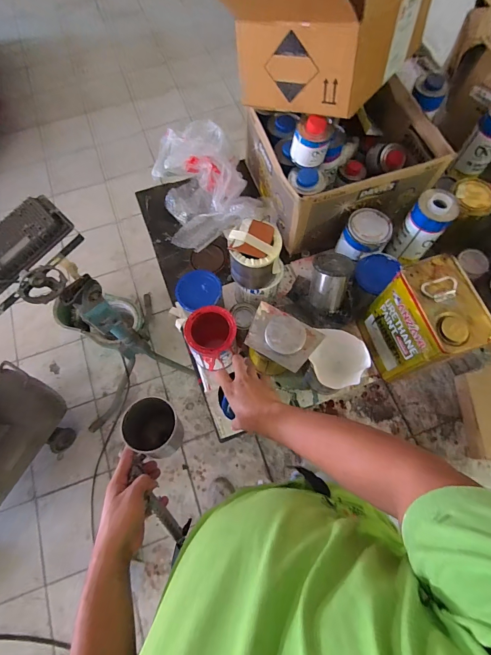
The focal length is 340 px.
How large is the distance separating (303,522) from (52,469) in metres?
1.464

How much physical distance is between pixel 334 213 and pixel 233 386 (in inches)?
19.20

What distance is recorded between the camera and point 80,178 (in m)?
2.065

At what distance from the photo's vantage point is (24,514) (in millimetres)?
1346

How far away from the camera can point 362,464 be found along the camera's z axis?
0.378m

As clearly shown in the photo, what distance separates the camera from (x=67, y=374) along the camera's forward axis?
1.547m

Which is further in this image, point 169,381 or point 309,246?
point 169,381

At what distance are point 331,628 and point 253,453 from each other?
1269 millimetres

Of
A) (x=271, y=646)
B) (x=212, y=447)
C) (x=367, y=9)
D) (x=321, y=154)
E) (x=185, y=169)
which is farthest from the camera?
(x=212, y=447)

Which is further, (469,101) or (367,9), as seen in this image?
(469,101)

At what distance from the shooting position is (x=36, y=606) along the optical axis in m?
1.254

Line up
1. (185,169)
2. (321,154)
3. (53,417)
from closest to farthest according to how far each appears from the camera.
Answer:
(321,154) → (185,169) → (53,417)

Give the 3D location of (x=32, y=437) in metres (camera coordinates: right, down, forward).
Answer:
(-0.744, 0.383, 1.158)

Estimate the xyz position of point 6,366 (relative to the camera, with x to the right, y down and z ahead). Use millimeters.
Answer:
(-829, 136, 1145)

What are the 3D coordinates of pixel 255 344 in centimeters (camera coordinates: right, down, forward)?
(1.9, 3.3, 66.7)

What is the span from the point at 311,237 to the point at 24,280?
2.160 feet

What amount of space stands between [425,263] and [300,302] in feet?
1.002

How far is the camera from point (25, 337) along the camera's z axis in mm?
1682

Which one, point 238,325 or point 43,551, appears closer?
point 238,325

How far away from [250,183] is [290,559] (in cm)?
96.0

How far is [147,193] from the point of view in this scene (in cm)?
100.2

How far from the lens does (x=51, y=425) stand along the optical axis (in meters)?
1.216

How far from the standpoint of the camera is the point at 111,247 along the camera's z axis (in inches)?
71.48
